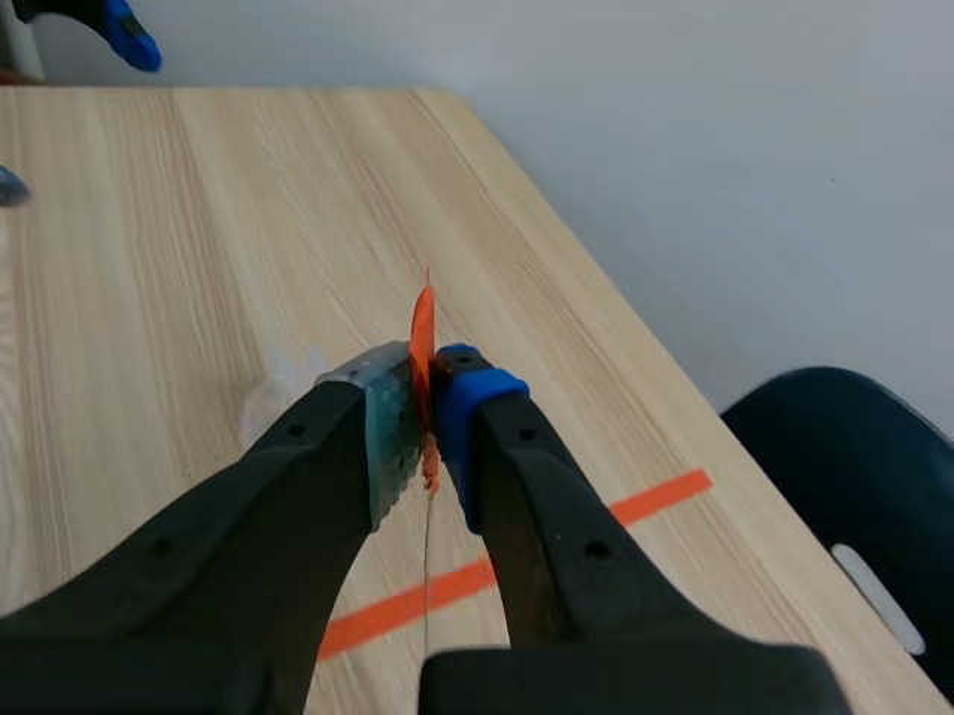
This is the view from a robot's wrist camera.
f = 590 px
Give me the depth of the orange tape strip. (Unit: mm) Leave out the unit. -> 381
